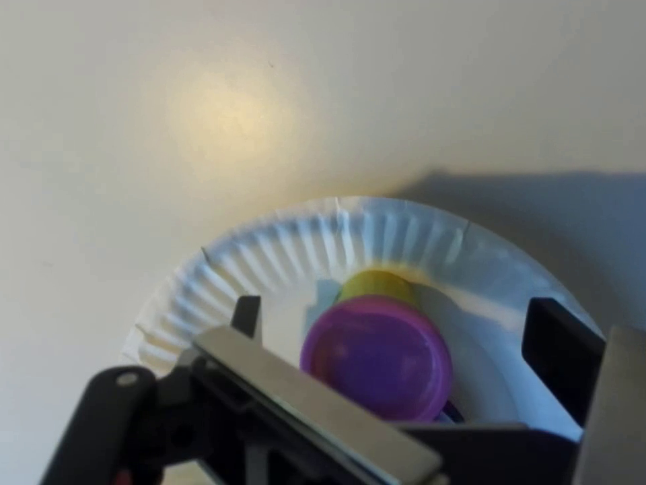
Input: Could you work out the distance between the surface at (367, 40) and the surface at (532, 140)?
Output: 7.7 centimetres.
Input: How far back from the lens is the surface at (571, 199)?
Output: 20.4 centimetres.
Input: Is the surface at (367, 40) or is the surface at (17, 367) the farther one from the camera?
Output: The surface at (17, 367).
Input: The surface at (532, 140) is how far from the camera?
Output: 20.1 centimetres.
